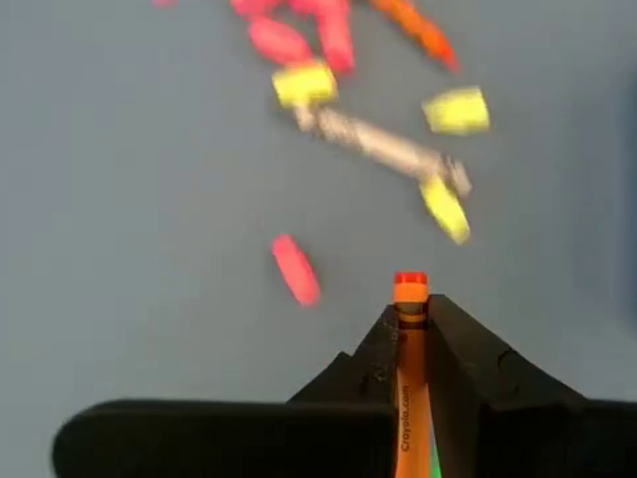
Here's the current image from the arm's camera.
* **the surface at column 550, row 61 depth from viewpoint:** 183 millimetres
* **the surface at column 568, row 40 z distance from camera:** 182 millimetres
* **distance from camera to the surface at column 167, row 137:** 189 millimetres
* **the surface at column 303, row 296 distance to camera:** 187 millimetres
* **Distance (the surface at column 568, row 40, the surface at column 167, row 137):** 181 millimetres
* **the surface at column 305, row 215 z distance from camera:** 190 millimetres
